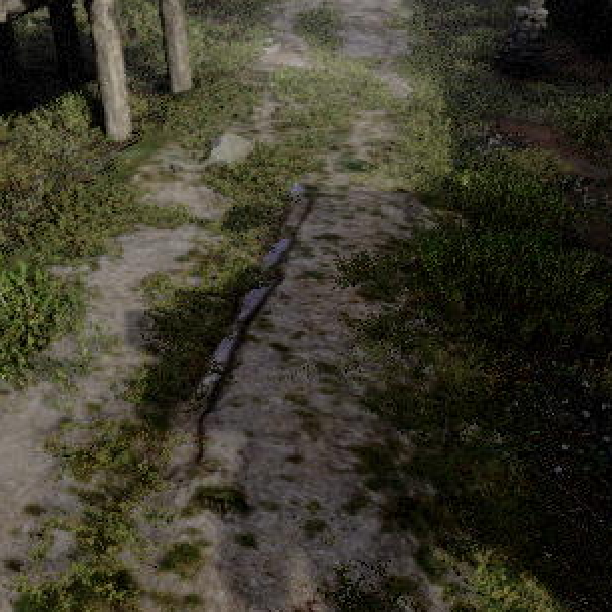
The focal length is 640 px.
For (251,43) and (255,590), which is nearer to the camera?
(255,590)

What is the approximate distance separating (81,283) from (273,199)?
2973mm

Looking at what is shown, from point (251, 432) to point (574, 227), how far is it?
5.48m

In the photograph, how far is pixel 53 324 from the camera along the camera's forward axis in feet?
16.6

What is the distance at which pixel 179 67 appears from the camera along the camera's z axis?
452 inches

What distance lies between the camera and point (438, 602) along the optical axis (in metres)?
3.50

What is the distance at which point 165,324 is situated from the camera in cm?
532

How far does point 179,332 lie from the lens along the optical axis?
17.6 ft

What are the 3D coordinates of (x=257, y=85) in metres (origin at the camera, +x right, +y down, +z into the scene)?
(-0.87, -3.86, 11.15)

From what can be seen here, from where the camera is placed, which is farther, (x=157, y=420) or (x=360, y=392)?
(x=360, y=392)

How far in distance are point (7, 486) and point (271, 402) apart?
187cm

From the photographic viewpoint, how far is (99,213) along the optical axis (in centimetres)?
705

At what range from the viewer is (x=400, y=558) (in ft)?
12.0

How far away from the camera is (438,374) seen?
5.21m

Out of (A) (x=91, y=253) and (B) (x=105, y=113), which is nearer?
(A) (x=91, y=253)

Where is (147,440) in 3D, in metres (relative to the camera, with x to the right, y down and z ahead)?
(-1.08, 0.91, 4.28)

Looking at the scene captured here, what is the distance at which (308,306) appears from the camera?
587 centimetres

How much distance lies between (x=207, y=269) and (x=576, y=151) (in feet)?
23.1

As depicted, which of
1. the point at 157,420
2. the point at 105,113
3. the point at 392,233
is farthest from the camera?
the point at 105,113

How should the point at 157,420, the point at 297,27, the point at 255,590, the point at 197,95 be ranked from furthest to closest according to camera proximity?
the point at 297,27 → the point at 197,95 → the point at 157,420 → the point at 255,590

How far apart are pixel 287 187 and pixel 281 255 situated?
5.98 ft

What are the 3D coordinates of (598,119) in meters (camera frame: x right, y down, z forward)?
(4.83, -3.12, 11.15)

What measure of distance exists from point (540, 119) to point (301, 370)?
8524 millimetres
